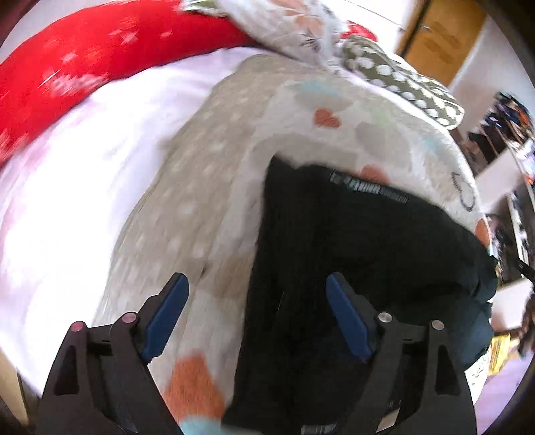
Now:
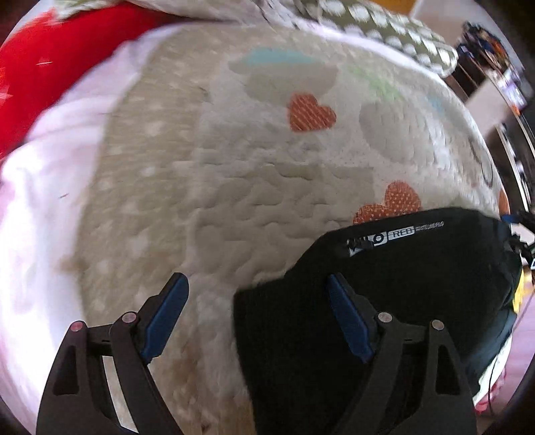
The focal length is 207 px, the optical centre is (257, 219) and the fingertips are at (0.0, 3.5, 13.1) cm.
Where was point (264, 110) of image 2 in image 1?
[301, 111]
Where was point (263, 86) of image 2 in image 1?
[304, 100]
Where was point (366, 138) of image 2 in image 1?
[358, 139]
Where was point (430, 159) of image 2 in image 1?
[405, 166]
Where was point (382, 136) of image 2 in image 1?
[369, 141]
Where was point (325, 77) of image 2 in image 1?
[342, 104]
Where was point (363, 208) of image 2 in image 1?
[346, 168]
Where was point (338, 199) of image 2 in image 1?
[331, 160]
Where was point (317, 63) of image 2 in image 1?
[340, 96]
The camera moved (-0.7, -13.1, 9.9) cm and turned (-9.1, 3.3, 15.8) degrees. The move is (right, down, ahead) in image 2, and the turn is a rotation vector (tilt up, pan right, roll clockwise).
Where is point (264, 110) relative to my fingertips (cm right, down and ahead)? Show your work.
Match in image 1: (301, 111)
Lens distortion: too large to triangulate
Depth by eye ≈ 16.1 cm
Right of the camera ≈ 0.6 cm
Down from the camera ≈ -9.3 cm
Offset = (right, down, depth) - fingertips = (0.6, -9.3, 16.1) - (0.0, 3.5, 13.1) = (0.6, -12.8, 3.0) cm
Is that point where the fingertips would close? no
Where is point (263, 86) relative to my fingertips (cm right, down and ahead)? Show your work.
Match in image 1: (304, 100)
Lens distortion: too large to triangulate
Depth by eye ≈ 16.6 cm
Right of the camera ≈ 0.6 cm
Down from the camera ≈ -12.5 cm
Offset = (right, down, depth) - fingertips = (0.6, -12.5, 16.6) - (0.0, 3.5, 13.1) = (0.6, -16.0, 3.5) cm
Is that point where the fingertips would close? no
